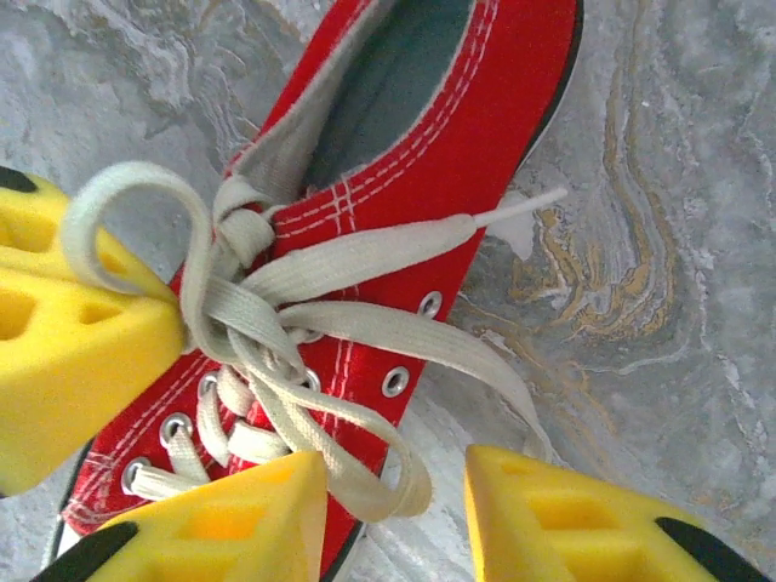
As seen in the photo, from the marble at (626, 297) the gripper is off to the left.
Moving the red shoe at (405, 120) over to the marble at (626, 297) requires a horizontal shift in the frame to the right.
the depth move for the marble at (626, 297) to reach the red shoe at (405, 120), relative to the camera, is closer
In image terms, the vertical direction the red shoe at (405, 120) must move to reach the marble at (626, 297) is down.
